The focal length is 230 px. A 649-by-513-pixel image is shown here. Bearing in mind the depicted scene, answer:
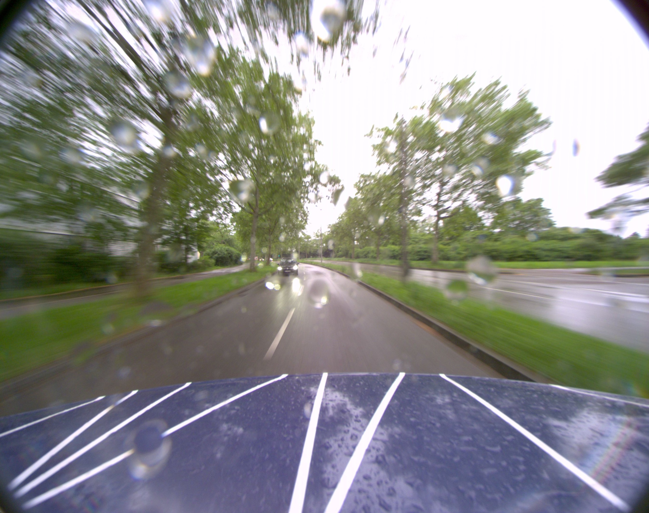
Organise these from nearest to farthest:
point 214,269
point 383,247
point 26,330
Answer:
point 26,330 < point 214,269 < point 383,247

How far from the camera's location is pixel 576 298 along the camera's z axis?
755 cm

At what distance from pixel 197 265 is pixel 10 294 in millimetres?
17723

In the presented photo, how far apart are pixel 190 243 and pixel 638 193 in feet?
126

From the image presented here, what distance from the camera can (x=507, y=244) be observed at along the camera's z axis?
32.1 meters

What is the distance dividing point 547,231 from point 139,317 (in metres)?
51.1

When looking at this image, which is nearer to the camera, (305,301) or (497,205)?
(305,301)

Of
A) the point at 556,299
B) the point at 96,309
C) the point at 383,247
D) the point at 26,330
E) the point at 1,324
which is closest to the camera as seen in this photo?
the point at 26,330

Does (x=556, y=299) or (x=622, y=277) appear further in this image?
(x=622, y=277)

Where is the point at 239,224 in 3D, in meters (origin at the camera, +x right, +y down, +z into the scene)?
(-12.55, -4.96, 33.16)

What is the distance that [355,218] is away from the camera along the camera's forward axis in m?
36.9

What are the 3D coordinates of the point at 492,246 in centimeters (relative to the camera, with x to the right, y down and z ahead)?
(2392, -175, 3277)

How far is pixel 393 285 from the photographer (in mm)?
9396

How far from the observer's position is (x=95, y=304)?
7.57 meters

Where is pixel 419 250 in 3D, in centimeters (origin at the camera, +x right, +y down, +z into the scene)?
(1819, -161, 4451)

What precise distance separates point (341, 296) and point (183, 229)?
74.4 ft

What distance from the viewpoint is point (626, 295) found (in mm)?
7939

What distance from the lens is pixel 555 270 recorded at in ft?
59.1

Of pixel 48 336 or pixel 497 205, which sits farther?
pixel 497 205

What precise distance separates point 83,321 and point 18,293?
298 inches

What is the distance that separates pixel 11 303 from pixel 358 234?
44.9 meters

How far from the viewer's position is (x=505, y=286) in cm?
1042

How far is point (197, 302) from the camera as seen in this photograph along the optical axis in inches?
315
